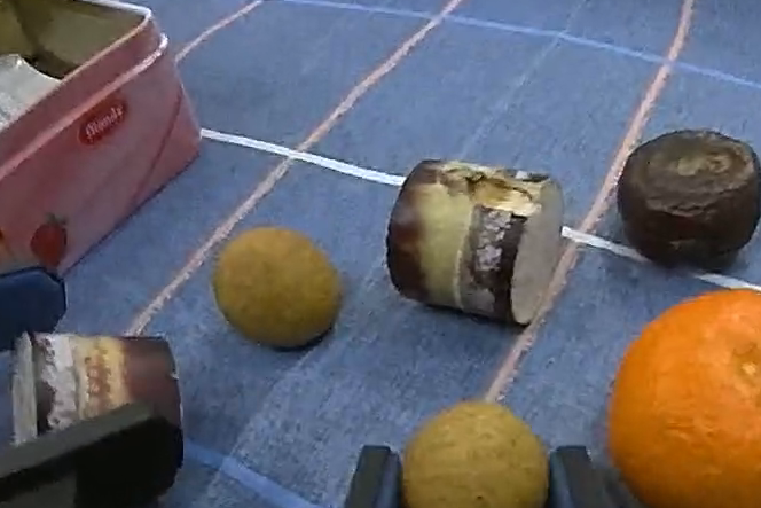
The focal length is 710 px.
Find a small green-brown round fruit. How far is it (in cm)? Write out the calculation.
Pixel: (473, 467)
Edges: (401, 481), (547, 481)
Span in pixels = 547 − 401 = 146 px
True span ≈ 2.4 cm
Distance from the camera = focal length × true span / span in pixels = 710 × 2.4 / 146 = 11.7 cm
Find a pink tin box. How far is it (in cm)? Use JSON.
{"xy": [72, 78], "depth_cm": 16.2}
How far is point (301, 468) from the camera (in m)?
0.14
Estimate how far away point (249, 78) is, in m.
0.24
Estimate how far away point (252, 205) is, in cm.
19.2
